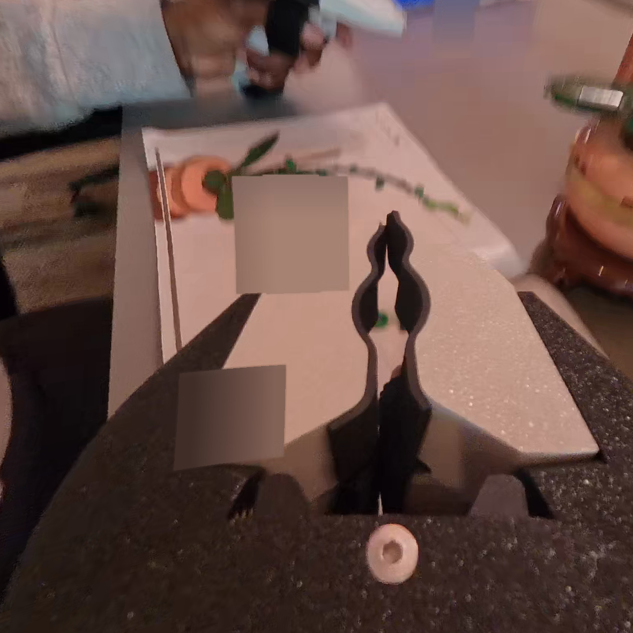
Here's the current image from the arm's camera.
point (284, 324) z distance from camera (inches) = 3.5
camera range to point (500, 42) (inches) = 15.2
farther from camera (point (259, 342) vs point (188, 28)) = point (188, 28)
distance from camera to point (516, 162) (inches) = 10.5
